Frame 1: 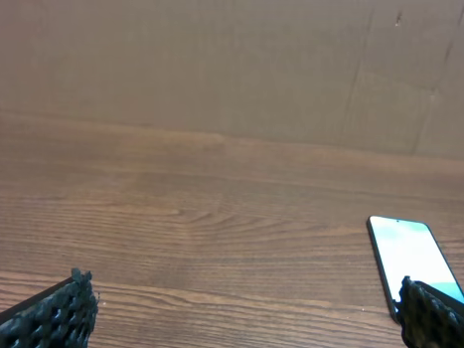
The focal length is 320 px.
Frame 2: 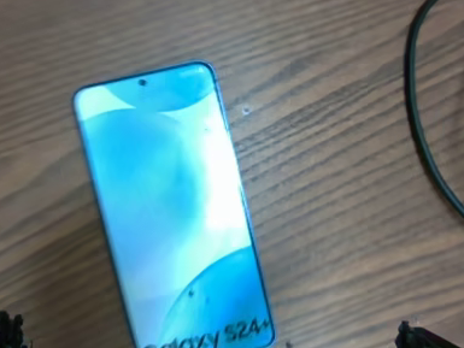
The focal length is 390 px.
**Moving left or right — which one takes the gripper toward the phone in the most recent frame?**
left

